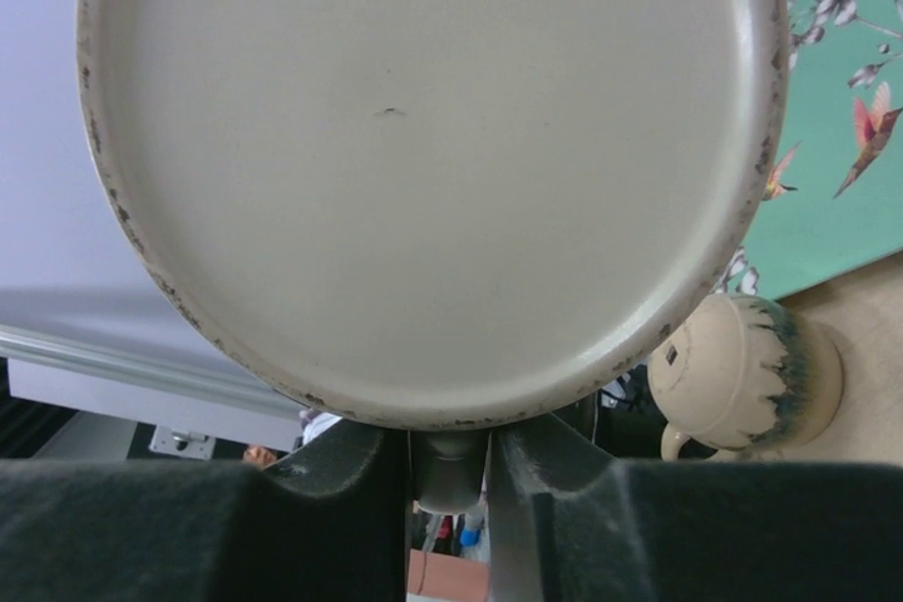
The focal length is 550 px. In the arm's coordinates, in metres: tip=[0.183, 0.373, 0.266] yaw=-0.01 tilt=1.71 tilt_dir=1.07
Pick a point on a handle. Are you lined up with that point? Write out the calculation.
Handle: pixel (674, 439)
Where the gripper would land if it went straight down: right of the picture
Error right in the picture: about -0.105 m
Error up in the picture: about 0.179 m
Picture right, in the arm's axes = (cos(yaw), sin(yaw)) = (cos(-0.01), sin(-0.01)) = (1.000, -0.010)
Picture up, in the arm's axes = (-sin(yaw), cos(yaw)) = (0.010, 1.000)
Move = error right * picture right + error up * picture up = -0.105 * (1.000, -0.010) + 0.179 * (0.010, 1.000) = (-0.103, 0.180) m
Target = tip + move = (0.183, 0.373) + (-0.103, 0.180) = (0.080, 0.553) m
Distance to move = sqrt((-0.103)^2 + 0.180^2) = 0.207 m
Lined up (within 0.02 m)? 0.207 >= 0.02, so no
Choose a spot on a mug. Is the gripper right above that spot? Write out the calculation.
Mug: pixel (746, 364)
Where the gripper would land if it went straight down: right of the picture
Error right in the picture: about -0.024 m
Error up in the picture: about 0.141 m
Picture right, in the arm's axes = (cos(yaw), sin(yaw)) = (cos(-0.01), sin(-0.01)) = (1.000, -0.010)
Picture up, in the arm's axes = (-sin(yaw), cos(yaw)) = (0.010, 1.000)
Move = error right * picture right + error up * picture up = -0.024 * (1.000, -0.010) + 0.141 * (0.010, 1.000) = (-0.023, 0.141) m
Target = tip + move = (0.183, 0.373) + (-0.023, 0.141) = (0.160, 0.514) m
Distance to move = sqrt((-0.023)^2 + 0.141^2) = 0.143 m
Lined up (within 0.02 m)? 0.143 >= 0.02, so no
